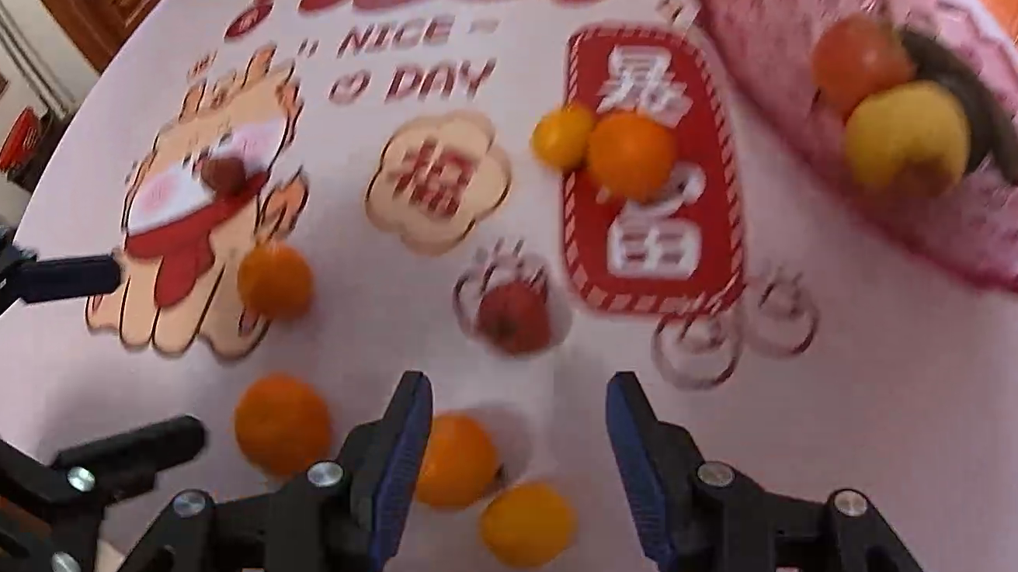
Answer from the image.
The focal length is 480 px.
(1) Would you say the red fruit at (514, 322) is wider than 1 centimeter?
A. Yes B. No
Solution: A. Yes
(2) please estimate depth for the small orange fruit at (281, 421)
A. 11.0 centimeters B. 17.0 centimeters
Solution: B. 17.0 centimeters
